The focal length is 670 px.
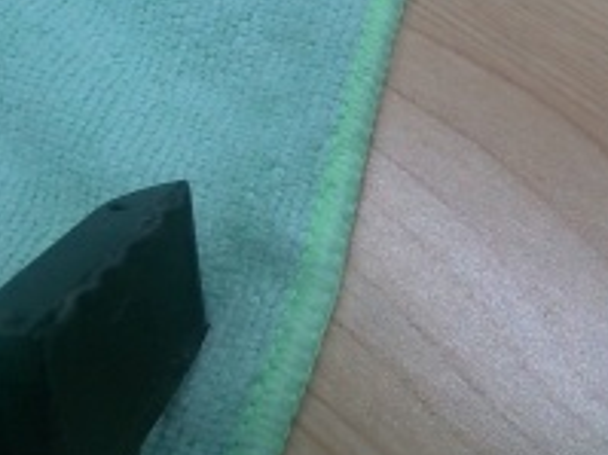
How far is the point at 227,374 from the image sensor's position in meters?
0.103

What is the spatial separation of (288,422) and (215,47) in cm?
6.7

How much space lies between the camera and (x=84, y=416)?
68 mm

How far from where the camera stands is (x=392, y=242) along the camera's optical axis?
10.6cm

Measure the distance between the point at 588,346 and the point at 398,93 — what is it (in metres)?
0.053

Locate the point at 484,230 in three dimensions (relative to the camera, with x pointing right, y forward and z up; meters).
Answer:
(0.029, 0.104, -0.001)

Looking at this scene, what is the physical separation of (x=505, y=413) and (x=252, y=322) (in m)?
0.040

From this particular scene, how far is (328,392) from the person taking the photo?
100mm

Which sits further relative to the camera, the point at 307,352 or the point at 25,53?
the point at 25,53

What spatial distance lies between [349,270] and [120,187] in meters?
0.040

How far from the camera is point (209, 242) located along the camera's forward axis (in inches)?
4.36

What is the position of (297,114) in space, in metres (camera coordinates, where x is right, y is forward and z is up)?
(-0.001, 0.116, 0.020)

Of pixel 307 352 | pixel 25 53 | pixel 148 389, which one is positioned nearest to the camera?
pixel 148 389

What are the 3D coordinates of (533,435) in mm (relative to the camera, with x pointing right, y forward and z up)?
(33, 93, -30)

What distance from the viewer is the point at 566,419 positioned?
0.303 ft

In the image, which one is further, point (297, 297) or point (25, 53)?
point (25, 53)

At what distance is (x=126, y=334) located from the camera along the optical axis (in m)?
0.075

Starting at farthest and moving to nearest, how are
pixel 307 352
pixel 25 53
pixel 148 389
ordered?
1. pixel 25 53
2. pixel 307 352
3. pixel 148 389

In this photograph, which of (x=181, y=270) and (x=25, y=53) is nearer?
(x=181, y=270)

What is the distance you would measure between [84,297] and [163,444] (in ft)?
0.134

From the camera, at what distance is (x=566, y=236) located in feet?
0.332

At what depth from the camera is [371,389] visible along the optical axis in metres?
0.099

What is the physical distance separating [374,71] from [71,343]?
7.2cm
